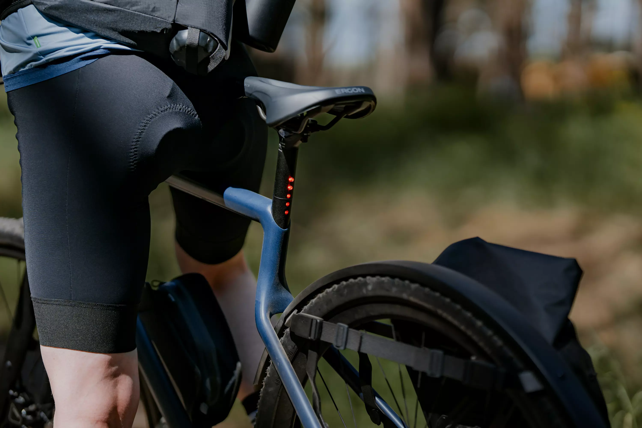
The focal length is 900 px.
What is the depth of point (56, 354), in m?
1.65
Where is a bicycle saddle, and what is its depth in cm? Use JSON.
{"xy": [307, 99], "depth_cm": 159.0}
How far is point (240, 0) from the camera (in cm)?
180.6
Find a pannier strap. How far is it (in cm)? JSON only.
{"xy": [411, 356], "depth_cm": 152.9}
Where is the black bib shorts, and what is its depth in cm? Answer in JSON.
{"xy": [115, 182], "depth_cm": 160.9}
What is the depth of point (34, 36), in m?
1.60
